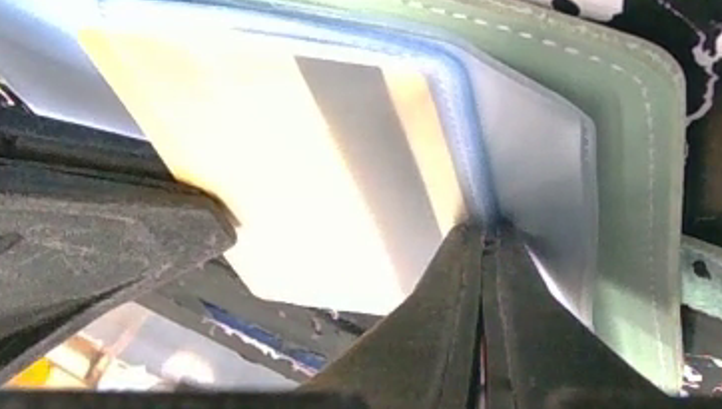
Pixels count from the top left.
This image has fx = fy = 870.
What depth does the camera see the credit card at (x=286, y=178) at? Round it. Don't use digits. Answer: Fifteen centimetres
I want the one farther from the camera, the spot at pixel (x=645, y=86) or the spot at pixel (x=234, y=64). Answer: The spot at pixel (x=234, y=64)
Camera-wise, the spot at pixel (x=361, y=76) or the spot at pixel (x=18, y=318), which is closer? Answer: The spot at pixel (x=361, y=76)
